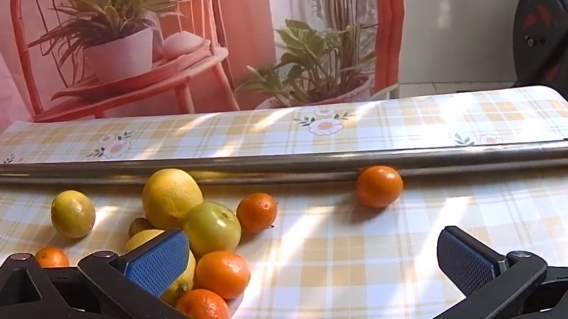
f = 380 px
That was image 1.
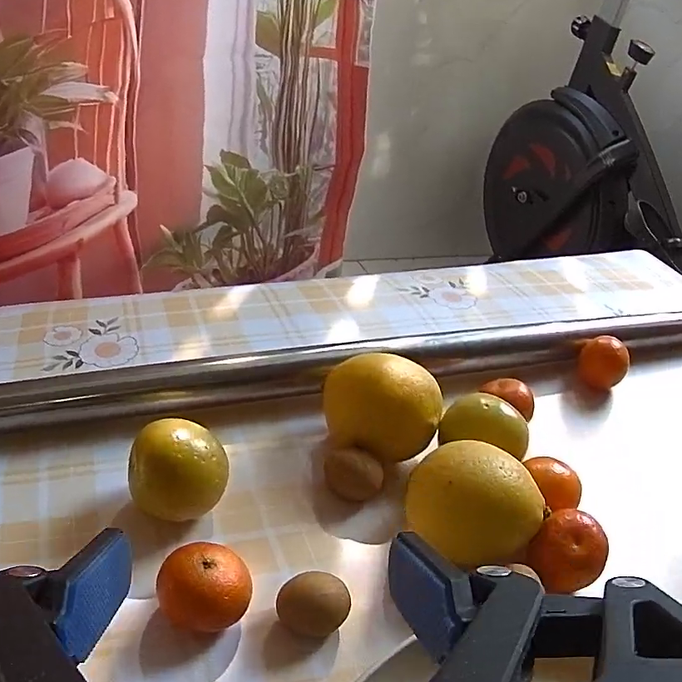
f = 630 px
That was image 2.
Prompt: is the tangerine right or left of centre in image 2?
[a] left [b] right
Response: a

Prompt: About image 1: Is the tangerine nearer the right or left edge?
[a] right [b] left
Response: a

